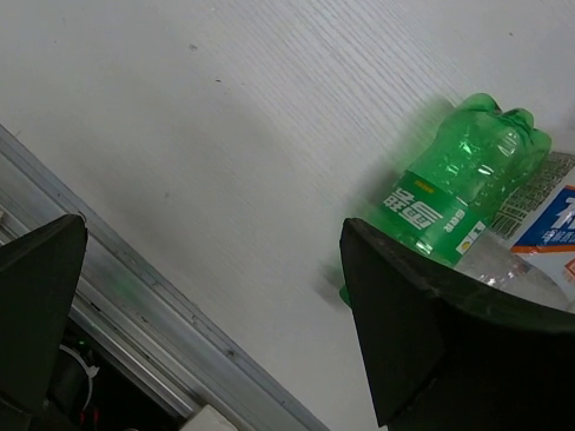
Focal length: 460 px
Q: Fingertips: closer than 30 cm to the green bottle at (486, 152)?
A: Yes.
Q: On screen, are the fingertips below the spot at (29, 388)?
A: No.
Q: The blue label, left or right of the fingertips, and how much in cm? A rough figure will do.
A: 21 right
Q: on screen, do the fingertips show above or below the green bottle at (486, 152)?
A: Below.
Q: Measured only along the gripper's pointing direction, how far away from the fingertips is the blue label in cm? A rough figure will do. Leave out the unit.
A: 7
